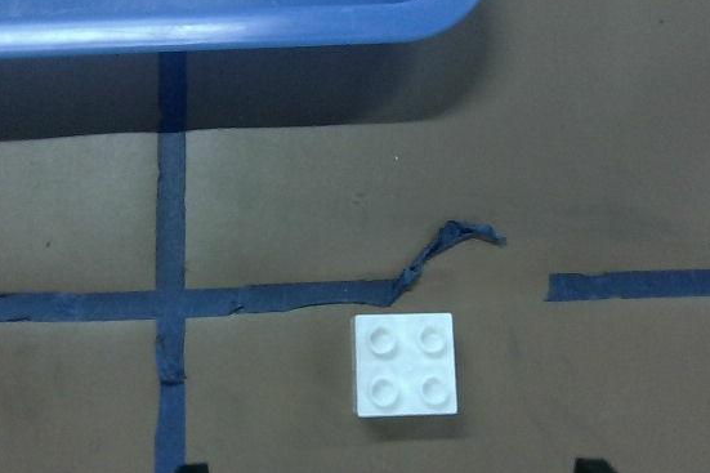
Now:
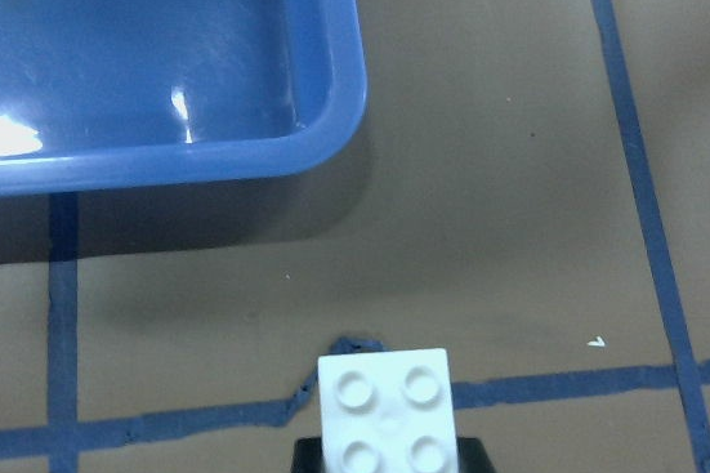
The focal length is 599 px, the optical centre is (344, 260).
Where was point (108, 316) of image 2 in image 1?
[216, 188]
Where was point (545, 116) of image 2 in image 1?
[675, 2]
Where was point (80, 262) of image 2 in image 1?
[188, 134]
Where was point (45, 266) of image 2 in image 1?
[155, 136]
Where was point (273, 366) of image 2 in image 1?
[380, 246]
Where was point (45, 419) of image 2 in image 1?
[154, 285]
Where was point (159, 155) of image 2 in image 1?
[276, 14]
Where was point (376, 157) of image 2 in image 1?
[491, 39]
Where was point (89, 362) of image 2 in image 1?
[197, 232]
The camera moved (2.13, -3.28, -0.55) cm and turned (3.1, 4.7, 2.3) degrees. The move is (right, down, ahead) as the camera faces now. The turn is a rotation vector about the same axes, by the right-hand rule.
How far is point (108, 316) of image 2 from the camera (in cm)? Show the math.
Match in image 1: (216, 188)
Lens distortion: small
Without the rotation = (216, 188) rotated by (-3.1, -4.7, -2.3) degrees = (162, 226)
Disparity in y = 226 - 316 = -90 px
Pixels from centre = 226 - 260 = -34 px
Depth = (focal length · move down - pixels from centre · move ahead) / disparity = (599 · (-3.28) - (-34) · (-0.55)) / (-90) = (-1964.72 - 18.7) / (-90) = -1983.42 / (-90) = 22.0 cm
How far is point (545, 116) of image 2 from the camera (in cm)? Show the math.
Match in image 1: (675, 2)
Lens distortion: small
Without the rotation = (675, 2) rotated by (-3.1, -4.7, -2.3) degrees = (598, 38)
Disparity in y = 38 - 116 = -78 px
Pixels from centre = 38 - 260 = -222 px
Depth = (focal length · move down - pixels from centre · move ahead) / disparity = (599 · (-3.28) - (-222) · (-0.55)) / (-78) = (-1964.72 - 122.1) / (-78) = -2086.82 / (-78) = 26.8 cm
